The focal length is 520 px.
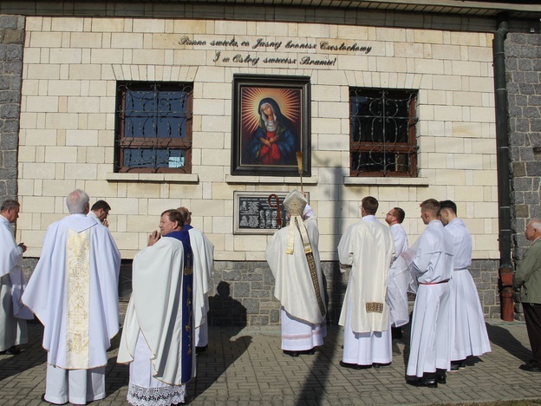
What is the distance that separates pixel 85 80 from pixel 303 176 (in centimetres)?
440

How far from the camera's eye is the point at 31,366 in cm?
632

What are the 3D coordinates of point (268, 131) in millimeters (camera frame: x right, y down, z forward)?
(-43, -1353, 9797)

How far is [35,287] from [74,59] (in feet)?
18.9

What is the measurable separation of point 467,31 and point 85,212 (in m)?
8.49

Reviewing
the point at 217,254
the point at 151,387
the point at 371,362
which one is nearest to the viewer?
the point at 151,387

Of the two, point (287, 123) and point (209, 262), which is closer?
point (209, 262)

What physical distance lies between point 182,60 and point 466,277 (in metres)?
6.21

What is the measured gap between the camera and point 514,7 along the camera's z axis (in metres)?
10.2

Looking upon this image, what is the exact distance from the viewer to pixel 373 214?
22.9ft

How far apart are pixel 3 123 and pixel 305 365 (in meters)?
6.85

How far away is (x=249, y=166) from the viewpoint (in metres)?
9.63

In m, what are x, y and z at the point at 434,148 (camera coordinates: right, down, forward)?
(3.16, -1.04, 10.06)

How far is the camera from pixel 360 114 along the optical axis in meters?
10.2

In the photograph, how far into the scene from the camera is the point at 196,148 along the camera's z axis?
948 cm

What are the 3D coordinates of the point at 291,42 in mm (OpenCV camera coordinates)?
(401, -3052, 9858)

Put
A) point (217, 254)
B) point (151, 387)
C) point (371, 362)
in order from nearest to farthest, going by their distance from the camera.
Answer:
point (151, 387)
point (371, 362)
point (217, 254)

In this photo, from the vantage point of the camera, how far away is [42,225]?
29.9 ft

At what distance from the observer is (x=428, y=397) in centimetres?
541

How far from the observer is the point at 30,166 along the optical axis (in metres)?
9.24

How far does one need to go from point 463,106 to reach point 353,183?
2.75m

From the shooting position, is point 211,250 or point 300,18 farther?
point 300,18
